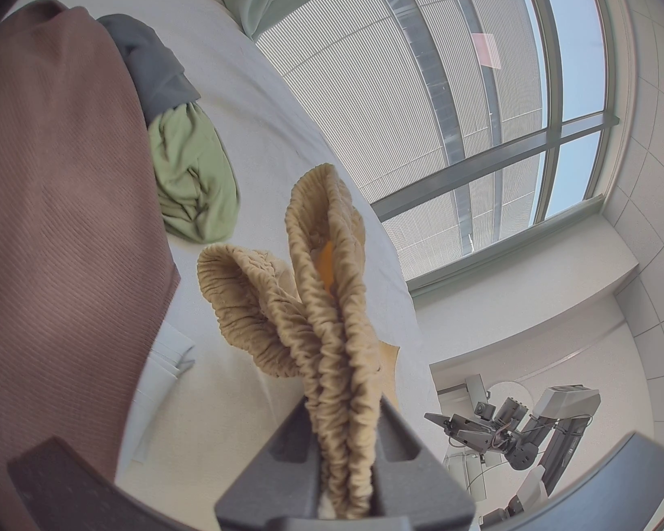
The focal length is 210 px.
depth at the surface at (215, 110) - 24.3 centimetres.
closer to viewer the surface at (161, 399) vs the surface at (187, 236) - The surface at (161, 399).
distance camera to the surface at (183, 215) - 15.3 centimetres.
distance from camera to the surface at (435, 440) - 57.7 centimetres.
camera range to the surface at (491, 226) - 163.4 centimetres.
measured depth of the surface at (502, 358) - 184.6 centimetres.
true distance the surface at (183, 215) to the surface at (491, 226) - 220.0 centimetres.
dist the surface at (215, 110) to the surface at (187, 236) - 22.2 centimetres.
